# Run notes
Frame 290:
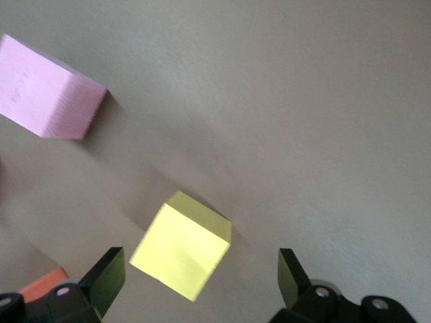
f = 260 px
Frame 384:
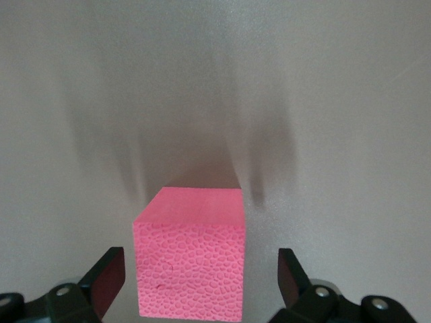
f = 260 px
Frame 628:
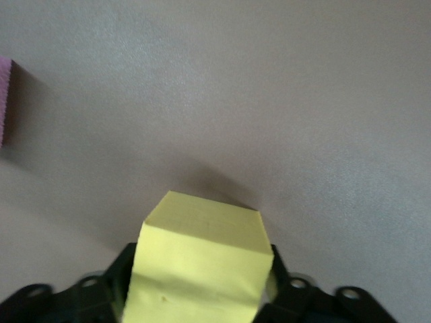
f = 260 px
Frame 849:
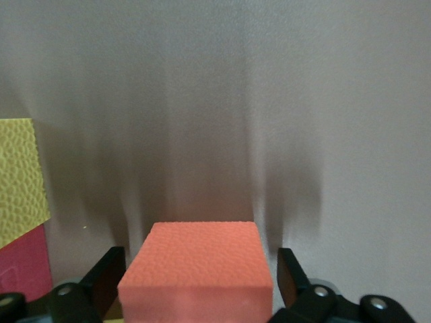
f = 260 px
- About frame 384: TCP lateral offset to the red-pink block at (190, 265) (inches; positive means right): -0.2
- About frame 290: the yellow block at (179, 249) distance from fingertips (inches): 2.1
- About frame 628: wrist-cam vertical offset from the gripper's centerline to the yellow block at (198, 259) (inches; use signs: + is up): 0.9
